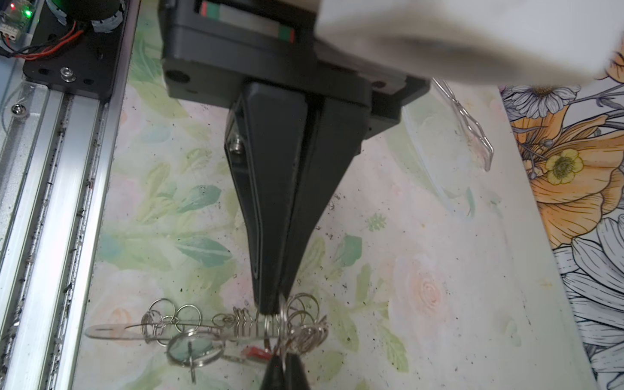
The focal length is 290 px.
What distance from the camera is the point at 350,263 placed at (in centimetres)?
34.8

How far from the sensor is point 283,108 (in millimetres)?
95

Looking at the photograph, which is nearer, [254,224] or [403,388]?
[254,224]

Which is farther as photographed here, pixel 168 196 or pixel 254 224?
pixel 168 196

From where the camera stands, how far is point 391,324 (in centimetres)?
34.7

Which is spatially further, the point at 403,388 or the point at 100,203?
the point at 403,388

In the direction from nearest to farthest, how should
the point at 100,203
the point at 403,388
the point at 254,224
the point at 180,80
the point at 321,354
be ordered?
1. the point at 180,80
2. the point at 254,224
3. the point at 100,203
4. the point at 321,354
5. the point at 403,388

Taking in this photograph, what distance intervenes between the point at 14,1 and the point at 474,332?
0.633 metres

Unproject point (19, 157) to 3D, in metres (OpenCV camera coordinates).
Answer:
(-0.253, -0.031, 0.225)

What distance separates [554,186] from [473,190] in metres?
0.226

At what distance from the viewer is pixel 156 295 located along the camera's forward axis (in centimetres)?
24.0

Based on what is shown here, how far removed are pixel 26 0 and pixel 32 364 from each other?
0.323 metres

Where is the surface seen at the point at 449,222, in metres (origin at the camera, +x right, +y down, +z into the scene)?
(0.205, 0.041, 0.460)

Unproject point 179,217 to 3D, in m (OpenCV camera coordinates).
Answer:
(-0.131, 0.022, 0.271)

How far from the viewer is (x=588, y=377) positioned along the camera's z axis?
1.619ft

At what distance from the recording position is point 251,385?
0.827 feet

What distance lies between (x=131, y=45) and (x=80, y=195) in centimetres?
17.0

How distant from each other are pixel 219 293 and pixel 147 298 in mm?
63

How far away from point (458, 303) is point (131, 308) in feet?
1.310

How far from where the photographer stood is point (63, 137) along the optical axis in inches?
10.02

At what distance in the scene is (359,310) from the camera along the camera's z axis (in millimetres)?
333

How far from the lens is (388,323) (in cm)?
34.5

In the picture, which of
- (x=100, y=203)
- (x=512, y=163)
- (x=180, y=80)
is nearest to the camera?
(x=180, y=80)
